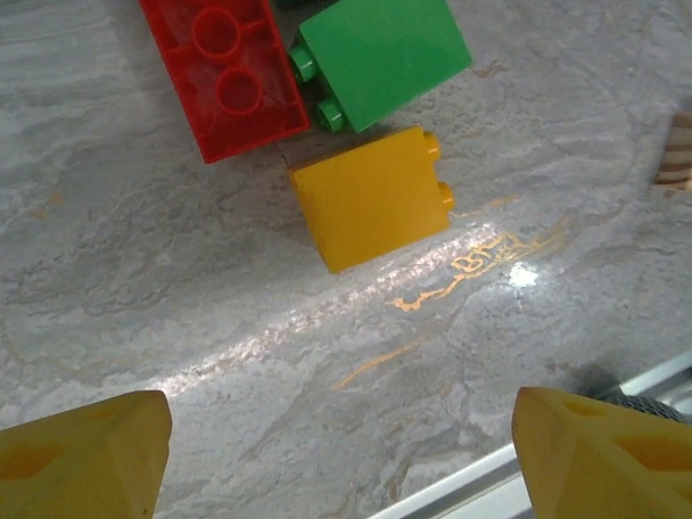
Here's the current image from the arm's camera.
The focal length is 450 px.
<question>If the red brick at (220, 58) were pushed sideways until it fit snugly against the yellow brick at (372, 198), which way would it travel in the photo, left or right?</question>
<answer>Right.</answer>
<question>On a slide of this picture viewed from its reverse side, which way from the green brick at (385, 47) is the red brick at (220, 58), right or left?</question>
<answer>Right.</answer>
